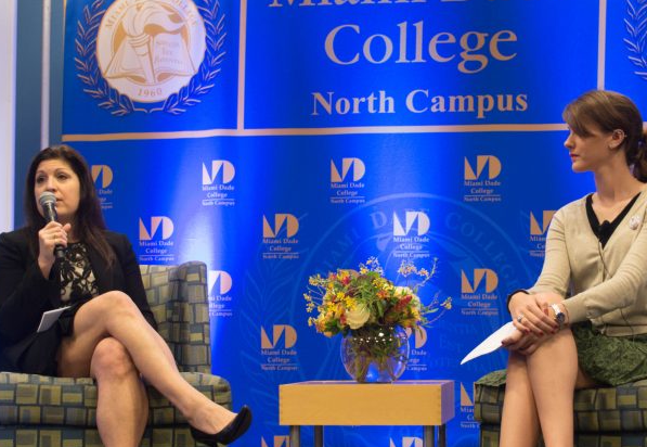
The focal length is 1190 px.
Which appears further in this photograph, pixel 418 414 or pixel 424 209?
pixel 424 209

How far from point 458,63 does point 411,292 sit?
1.69 m

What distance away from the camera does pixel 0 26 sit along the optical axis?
4891 millimetres

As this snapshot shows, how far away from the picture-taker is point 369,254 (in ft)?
16.2

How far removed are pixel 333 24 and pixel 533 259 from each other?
130 cm

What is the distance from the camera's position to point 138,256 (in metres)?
5.17

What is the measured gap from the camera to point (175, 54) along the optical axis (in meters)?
5.21

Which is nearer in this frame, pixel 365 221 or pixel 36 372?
pixel 36 372

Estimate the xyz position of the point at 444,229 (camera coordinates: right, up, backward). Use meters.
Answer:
(0.50, -0.02, -4.91)

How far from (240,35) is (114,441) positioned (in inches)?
91.8

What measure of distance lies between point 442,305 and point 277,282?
70 cm

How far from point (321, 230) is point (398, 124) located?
0.55m

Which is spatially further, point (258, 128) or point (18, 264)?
point (258, 128)

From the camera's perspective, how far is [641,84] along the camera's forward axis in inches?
189

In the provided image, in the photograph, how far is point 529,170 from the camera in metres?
4.86

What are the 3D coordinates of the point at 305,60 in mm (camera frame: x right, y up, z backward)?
(-77, 692, -5082)

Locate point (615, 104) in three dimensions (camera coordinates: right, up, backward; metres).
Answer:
(0.81, 0.33, -3.26)

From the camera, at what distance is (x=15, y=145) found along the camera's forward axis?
5550 mm

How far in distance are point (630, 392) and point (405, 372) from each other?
1.97 metres

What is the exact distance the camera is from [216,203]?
16.6ft

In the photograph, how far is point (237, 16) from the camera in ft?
16.9
